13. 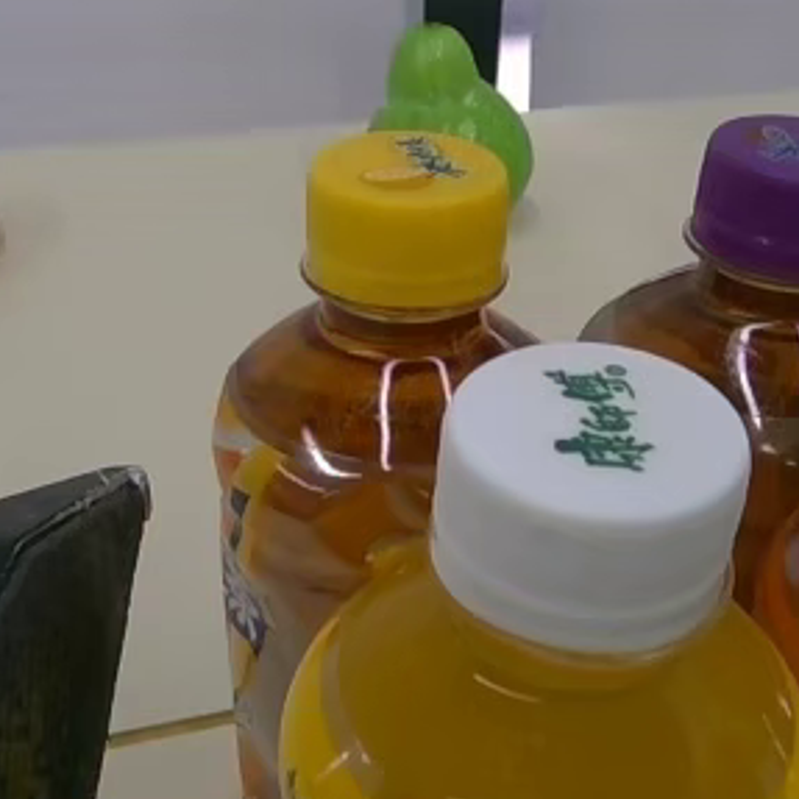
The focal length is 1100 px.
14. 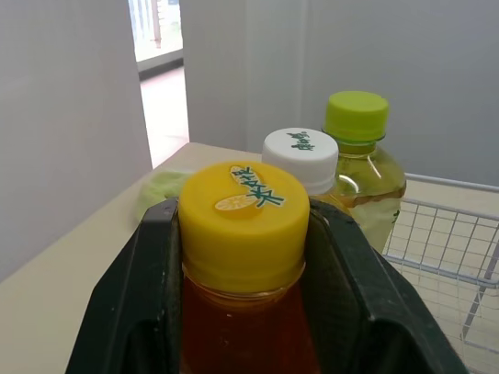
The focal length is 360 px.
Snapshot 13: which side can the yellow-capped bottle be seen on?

right

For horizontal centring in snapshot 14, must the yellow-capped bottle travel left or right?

left

